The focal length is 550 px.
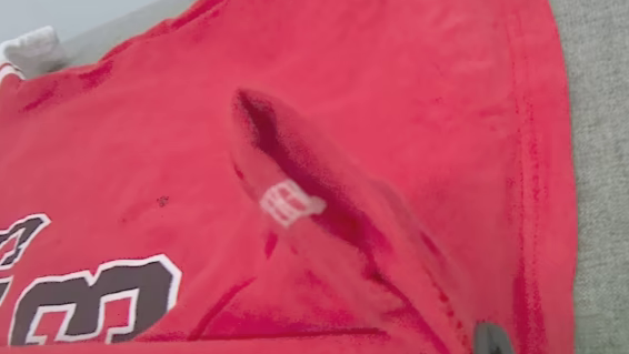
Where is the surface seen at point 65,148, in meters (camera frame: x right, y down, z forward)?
(-0.113, -0.012, 0.295)

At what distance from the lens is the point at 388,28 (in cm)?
22.0

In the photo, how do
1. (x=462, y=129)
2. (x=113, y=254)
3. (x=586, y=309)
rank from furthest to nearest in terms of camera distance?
(x=113, y=254) → (x=462, y=129) → (x=586, y=309)

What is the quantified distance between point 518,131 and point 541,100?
0.63 inches

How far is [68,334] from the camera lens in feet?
0.72

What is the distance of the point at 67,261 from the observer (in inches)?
9.49

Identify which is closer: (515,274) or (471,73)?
(515,274)

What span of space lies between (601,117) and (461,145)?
0.151 feet

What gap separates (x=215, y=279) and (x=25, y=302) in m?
0.09

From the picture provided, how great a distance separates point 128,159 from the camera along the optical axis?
0.856ft

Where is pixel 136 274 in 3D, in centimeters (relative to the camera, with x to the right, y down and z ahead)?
(-6.3, 3.6, 21.6)

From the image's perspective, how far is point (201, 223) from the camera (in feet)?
0.70

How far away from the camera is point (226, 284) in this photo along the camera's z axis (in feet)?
0.61

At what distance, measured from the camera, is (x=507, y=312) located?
0.443ft

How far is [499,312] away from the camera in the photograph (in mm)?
135

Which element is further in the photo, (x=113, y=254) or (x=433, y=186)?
(x=113, y=254)

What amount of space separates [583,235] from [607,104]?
48 mm

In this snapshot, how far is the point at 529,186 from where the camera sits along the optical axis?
0.15 m

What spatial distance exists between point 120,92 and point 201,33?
1.93 inches

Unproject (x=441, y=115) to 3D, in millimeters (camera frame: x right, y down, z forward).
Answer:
(41, -20, 180)

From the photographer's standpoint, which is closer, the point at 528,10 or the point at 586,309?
the point at 586,309

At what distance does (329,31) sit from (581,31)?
0.333ft

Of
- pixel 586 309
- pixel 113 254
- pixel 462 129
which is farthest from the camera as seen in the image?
pixel 113 254
